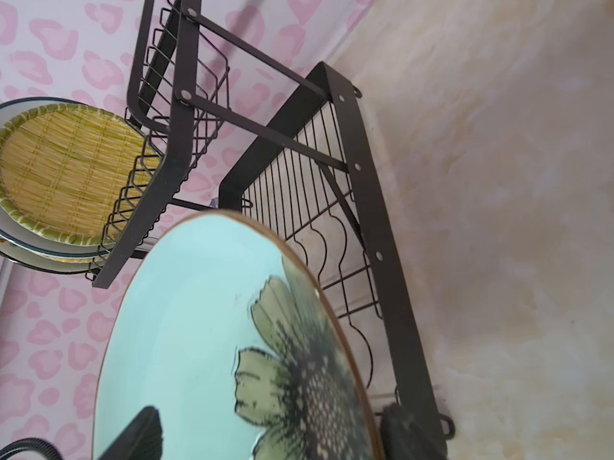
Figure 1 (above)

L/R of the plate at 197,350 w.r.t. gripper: left
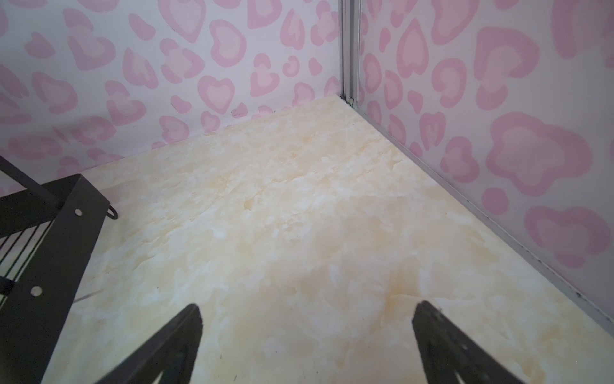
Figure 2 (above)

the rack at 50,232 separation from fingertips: 303mm
